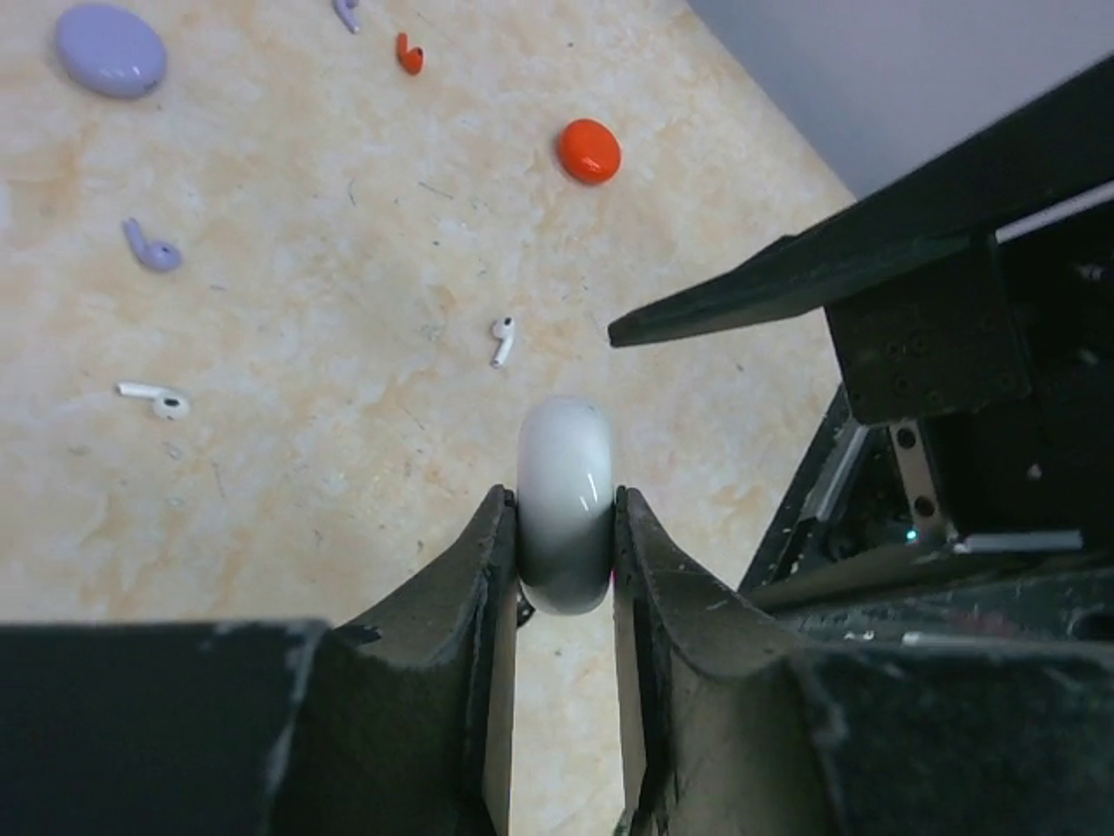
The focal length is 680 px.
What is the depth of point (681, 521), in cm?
46.1
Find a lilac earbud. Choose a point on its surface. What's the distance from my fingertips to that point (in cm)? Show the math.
Where the fingertips would meet: at (570, 507), depth ≈ 14.9 cm
Lilac earbud: at (161, 256), depth ≈ 34.3 cm
Ahead = object depth - fingertip depth = 34.3 - 14.9 = 19.4 cm
Right of the fingertips ≈ -20.7 cm
Down from the fingertips ≈ -10.2 cm
Total distance = √(ahead² + right² + down²) = √(19.4² + (-20.7)² + (-10.2)²) = 30.1 cm
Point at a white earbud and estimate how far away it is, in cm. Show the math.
Pixel: (167, 401)
Opposite edges: (118, 387), (189, 411)
Apparent size = √((189 - 118)² + (411 - 387)²) = 75 px
Actual size ≈ 3.4 cm
Distance from the camera = focal length · actual size / apparent size = 680 · 3.4 / 75 = 30.8 cm
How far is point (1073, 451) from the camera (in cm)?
15.4
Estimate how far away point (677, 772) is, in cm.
6.6
